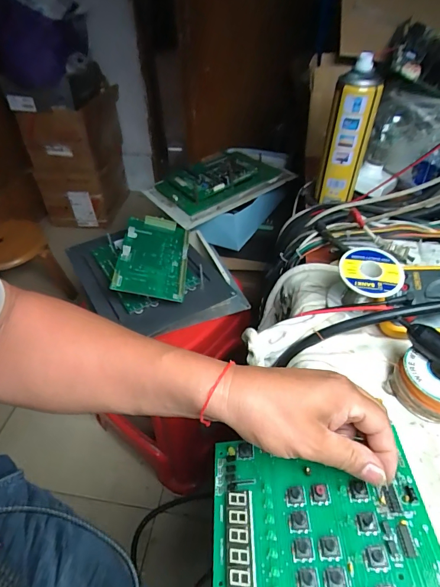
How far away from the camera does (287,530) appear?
27.5 centimetres

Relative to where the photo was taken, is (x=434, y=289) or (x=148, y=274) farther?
(x=148, y=274)

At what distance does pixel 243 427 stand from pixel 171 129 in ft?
5.07

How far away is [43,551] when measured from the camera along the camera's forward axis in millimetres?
338

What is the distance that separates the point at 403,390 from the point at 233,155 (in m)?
0.74

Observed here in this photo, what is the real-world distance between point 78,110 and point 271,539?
55.09 inches

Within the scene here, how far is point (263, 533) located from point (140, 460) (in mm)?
743

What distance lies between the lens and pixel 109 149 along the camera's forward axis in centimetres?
159.2

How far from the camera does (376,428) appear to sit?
262mm

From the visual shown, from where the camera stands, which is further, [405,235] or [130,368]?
[405,235]

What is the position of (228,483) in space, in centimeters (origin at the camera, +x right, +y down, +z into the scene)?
(0.7, 16.2, 30.9)

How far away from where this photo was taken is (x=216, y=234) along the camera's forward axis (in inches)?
31.41

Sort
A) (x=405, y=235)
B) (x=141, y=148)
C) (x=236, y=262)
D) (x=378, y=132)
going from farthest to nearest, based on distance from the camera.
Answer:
(x=141, y=148) > (x=236, y=262) > (x=378, y=132) > (x=405, y=235)

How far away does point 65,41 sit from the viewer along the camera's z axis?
3.878 ft

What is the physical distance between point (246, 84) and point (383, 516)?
3.636 ft

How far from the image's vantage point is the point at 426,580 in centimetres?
23.6

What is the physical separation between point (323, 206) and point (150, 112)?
127.0cm

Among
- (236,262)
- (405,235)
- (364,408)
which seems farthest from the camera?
(236,262)

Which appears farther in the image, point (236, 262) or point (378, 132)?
point (236, 262)

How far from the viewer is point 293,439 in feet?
0.82

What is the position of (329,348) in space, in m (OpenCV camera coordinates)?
(0.116, 0.059, 0.386)

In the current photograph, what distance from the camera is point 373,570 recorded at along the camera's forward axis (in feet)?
0.81

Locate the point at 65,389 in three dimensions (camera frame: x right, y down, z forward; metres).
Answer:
(-0.124, 0.077, 0.290)
